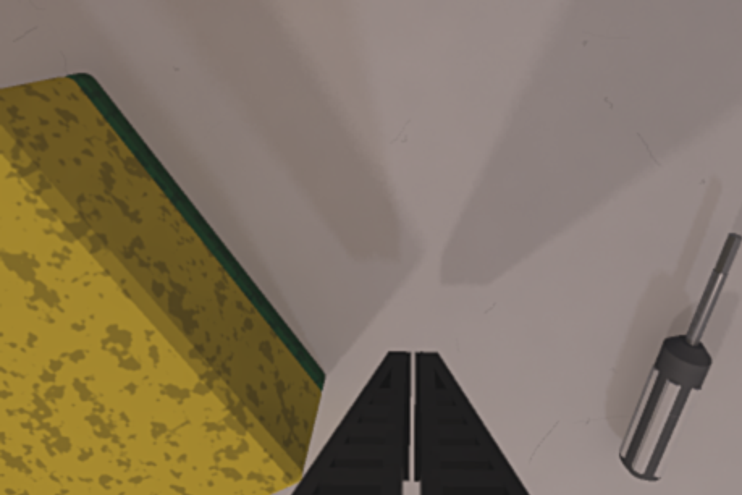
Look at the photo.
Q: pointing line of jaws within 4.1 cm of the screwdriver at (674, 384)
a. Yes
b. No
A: b.
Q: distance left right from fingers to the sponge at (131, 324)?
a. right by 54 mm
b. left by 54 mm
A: b.
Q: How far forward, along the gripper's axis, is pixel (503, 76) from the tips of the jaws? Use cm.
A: 1.6 cm
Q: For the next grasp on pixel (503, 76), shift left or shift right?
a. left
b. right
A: b.
